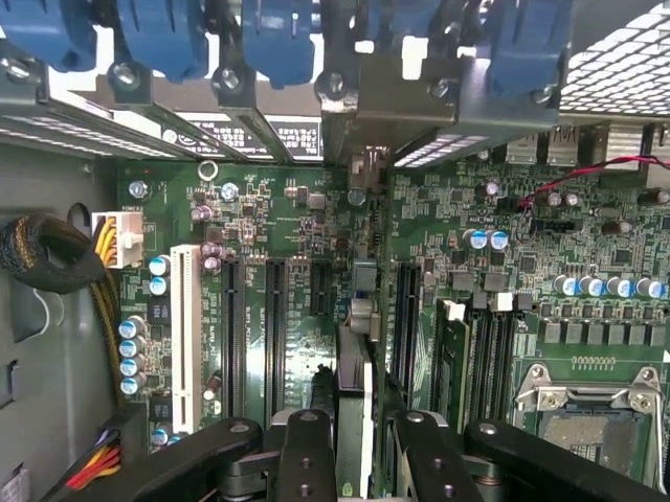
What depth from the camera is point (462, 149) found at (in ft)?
0.387

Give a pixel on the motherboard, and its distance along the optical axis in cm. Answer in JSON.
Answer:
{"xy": [504, 314], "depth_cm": 19.6}

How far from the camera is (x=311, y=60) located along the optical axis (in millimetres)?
72

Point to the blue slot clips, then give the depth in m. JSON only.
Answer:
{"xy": [169, 42], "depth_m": 0.067}

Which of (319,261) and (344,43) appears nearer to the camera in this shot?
(344,43)

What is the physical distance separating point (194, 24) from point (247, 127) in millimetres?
34

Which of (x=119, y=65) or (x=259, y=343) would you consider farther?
(x=259, y=343)

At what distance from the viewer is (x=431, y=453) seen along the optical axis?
0.088m

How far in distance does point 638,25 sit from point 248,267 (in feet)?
0.521

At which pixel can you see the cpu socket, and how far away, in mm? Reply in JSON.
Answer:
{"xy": [592, 402], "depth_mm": 203}

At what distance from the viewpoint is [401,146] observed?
0.128 m

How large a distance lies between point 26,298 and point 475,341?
18.7 centimetres

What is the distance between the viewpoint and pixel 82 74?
0.253ft

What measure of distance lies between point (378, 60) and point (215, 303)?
0.145 m

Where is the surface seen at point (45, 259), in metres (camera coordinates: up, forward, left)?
(-0.001, 0.133, 0.094)

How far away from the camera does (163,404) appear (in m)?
0.197

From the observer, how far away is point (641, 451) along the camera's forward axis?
207mm

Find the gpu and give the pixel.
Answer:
(355, 402)

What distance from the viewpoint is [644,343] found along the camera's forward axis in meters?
0.200

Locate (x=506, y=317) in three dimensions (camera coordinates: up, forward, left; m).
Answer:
(-0.029, 0.194, -0.081)

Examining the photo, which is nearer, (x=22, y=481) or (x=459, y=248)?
(x=22, y=481)
